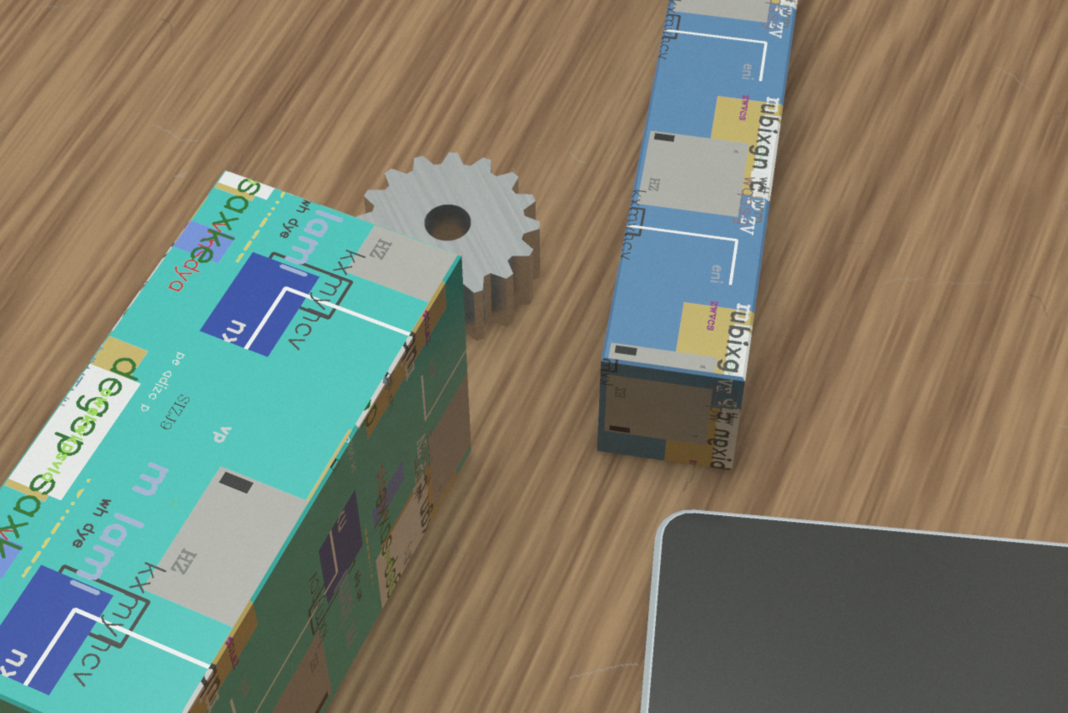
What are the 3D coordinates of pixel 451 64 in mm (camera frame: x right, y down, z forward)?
(-27, -96, 674)

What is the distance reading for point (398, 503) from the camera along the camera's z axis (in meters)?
0.536

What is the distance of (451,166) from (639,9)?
0.111 m

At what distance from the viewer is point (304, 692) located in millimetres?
516

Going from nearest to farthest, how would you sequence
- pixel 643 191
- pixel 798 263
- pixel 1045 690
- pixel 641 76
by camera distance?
1. pixel 1045 690
2. pixel 643 191
3. pixel 798 263
4. pixel 641 76

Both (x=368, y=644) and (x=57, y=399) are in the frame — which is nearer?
(x=368, y=644)

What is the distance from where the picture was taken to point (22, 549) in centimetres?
46.3

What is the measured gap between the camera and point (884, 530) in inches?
22.13

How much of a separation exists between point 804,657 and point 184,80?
0.932ft

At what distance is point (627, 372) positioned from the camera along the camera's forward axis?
0.551 metres

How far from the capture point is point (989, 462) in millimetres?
585

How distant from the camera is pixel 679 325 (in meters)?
0.555

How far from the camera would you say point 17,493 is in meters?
0.471

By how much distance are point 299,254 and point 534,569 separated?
116 mm

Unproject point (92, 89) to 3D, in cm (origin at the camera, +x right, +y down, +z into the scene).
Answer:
(-14.5, -8.7, 66.8)

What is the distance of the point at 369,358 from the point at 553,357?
122 millimetres

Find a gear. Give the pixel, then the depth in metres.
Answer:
(467, 229), 0.614 metres

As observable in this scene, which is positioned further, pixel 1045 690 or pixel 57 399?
pixel 57 399
